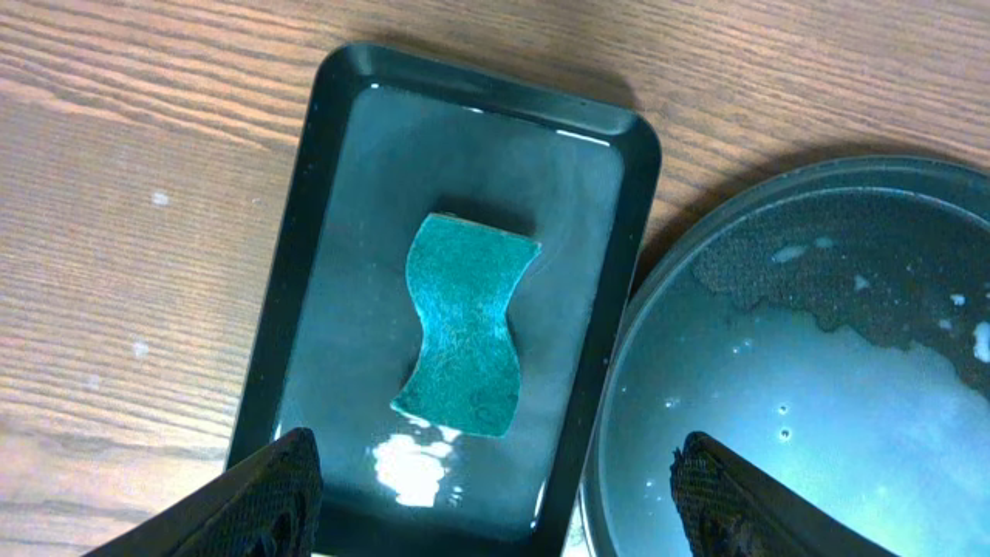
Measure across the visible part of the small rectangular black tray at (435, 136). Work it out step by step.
True span: about 19.3 cm
Edge pixels: (269, 278), (606, 363)
Apparent span = sqrt((606 - 269)^2 + (363 - 278)^2) = 348 px
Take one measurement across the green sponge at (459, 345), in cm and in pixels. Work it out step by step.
True span: about 11.1 cm
Edge pixels: (448, 426), (477, 224)
Apparent span = sqrt((477 - 448)^2 + (426 - 224)^2) = 204 px
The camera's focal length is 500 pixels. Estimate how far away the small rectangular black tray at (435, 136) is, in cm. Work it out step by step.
Depth = focal length * true span / apparent span = 500 * 19.3 / 348 = 27.7 cm
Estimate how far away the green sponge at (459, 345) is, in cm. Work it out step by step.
Depth = focal length * true span / apparent span = 500 * 11.1 / 204 = 27.2 cm
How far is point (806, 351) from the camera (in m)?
0.311
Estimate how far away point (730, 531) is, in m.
0.081
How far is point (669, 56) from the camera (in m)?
0.307
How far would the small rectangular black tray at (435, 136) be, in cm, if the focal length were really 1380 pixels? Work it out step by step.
Depth = focal length * true span / apparent span = 1380 * 19.3 / 348 = 76.5 cm
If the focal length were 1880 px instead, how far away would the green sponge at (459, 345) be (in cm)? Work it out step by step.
Depth = focal length * true span / apparent span = 1880 * 11.1 / 204 = 102.3 cm
